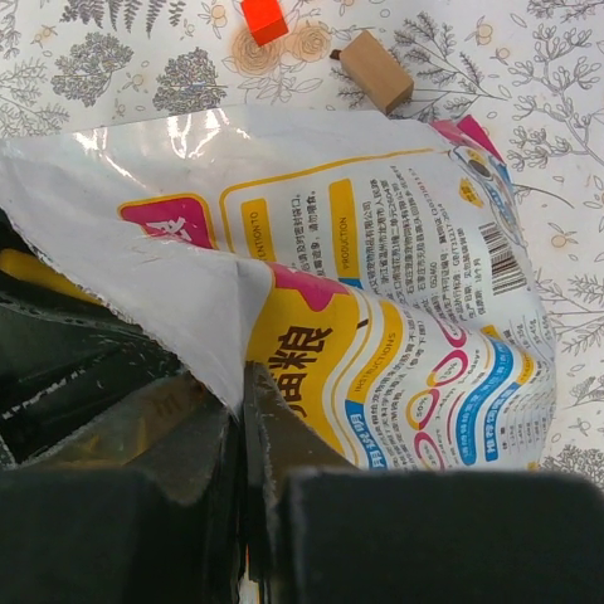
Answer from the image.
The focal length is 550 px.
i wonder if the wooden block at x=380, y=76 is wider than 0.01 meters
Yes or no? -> Yes
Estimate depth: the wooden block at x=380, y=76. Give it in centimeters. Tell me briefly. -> The depth of the wooden block at x=380, y=76 is 36.5 centimeters.
